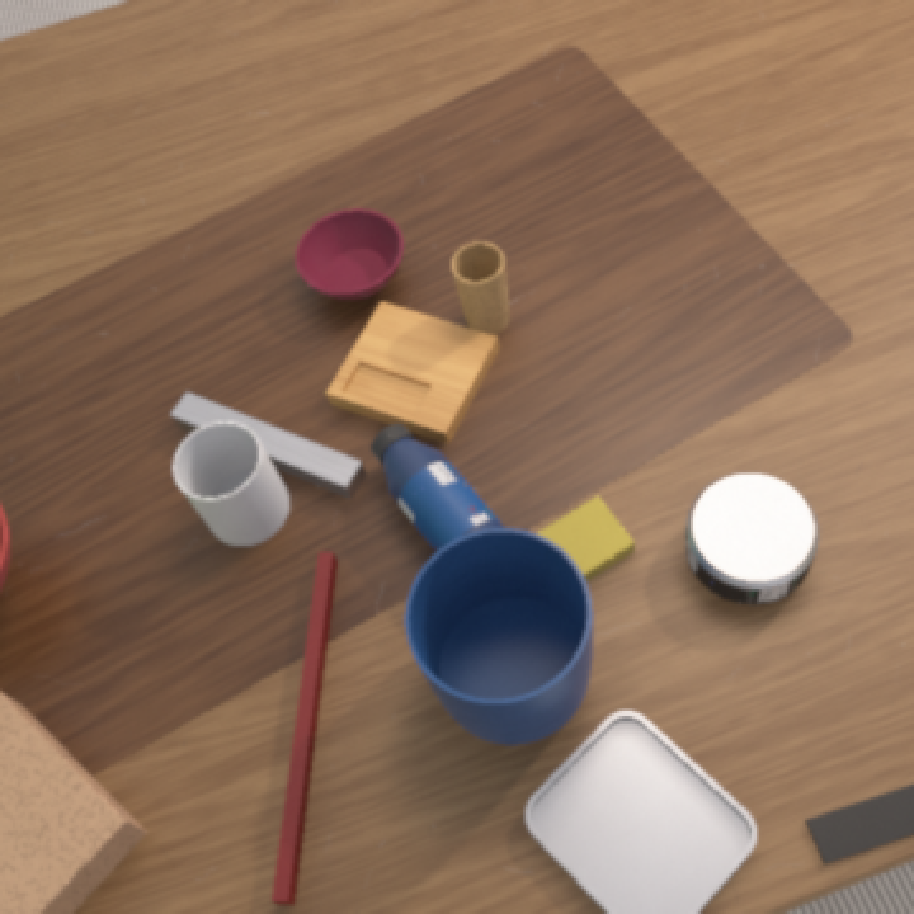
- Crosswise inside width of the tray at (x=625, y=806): 9.2 cm
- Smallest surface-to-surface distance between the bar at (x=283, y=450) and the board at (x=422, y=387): 4.2 cm
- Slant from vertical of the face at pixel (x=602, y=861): 90 degrees
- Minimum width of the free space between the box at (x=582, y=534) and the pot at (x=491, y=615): 0.9 cm
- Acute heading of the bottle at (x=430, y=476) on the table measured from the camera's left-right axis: 55 degrees
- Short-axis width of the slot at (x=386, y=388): 2.9 cm
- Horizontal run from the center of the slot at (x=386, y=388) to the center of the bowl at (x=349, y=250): 12.9 cm
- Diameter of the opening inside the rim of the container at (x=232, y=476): 5.8 cm
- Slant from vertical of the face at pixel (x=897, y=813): 90 degrees
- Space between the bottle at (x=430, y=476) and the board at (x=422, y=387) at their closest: 1.1 cm
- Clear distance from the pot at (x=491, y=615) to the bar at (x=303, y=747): 7.4 cm
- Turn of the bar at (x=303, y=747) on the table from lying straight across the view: 86 degrees
